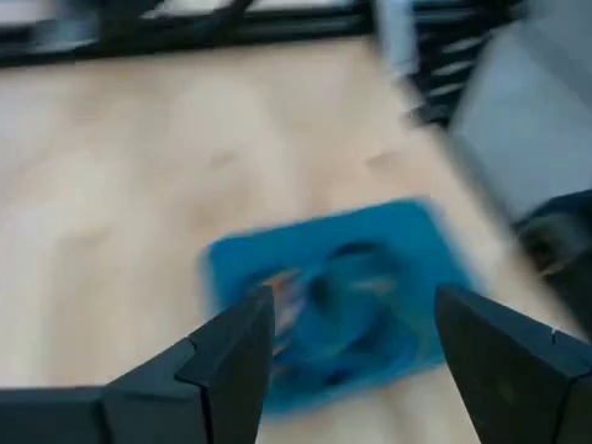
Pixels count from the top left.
Comparing the point at <164, 294> with the point at <337, 78>, the object at greater depth is the point at <337, 78>.
Measured in 3D, the distance from the point at <337, 78> to the point at <164, 294> is 36.2 centimetres.
The point at <475, 278> sits 28.4 centimetres from the camera.
Between the point at <518, 296> and the point at <269, 138>, the object deeper in the scene is the point at <269, 138>.
